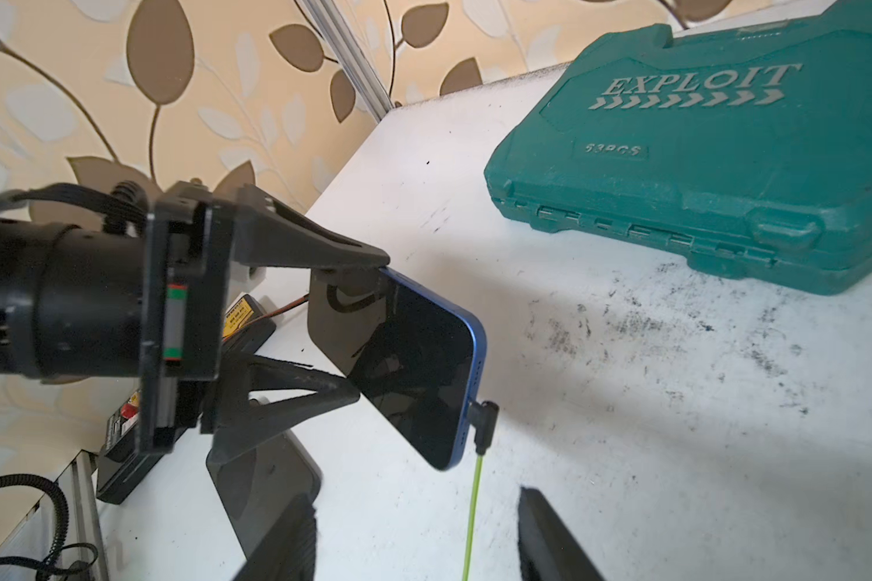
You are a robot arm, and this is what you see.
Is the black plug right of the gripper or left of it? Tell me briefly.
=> Right, as far as I can tell.
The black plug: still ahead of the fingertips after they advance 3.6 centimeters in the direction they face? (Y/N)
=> Y.
